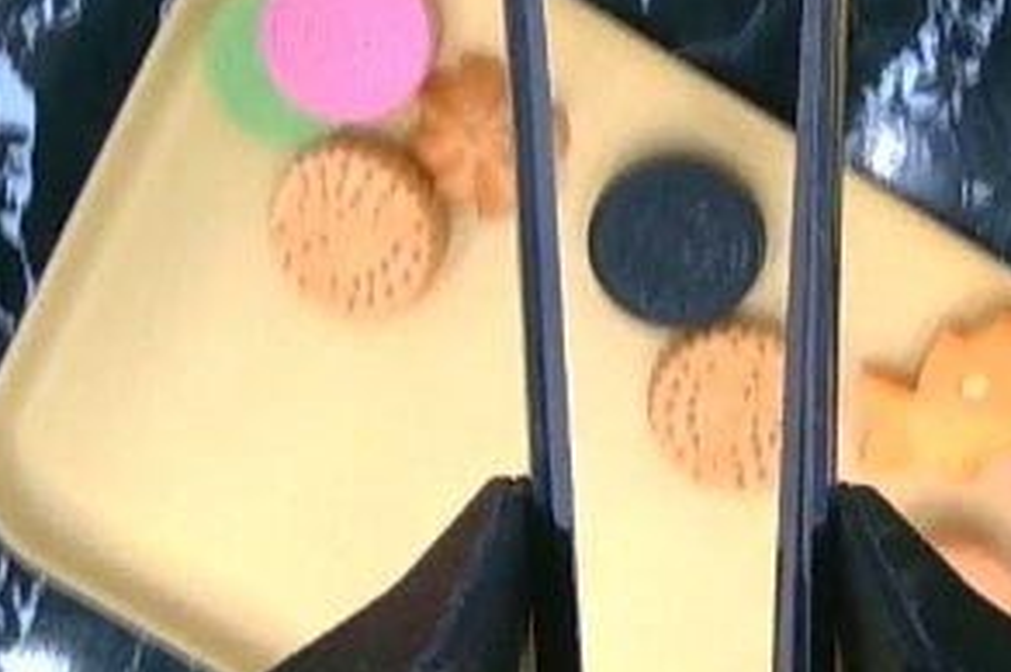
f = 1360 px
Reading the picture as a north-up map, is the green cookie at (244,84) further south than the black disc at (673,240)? No
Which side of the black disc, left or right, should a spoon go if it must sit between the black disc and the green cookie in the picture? Left
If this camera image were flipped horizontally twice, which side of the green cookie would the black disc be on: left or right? Right
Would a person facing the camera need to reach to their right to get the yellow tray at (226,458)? Yes
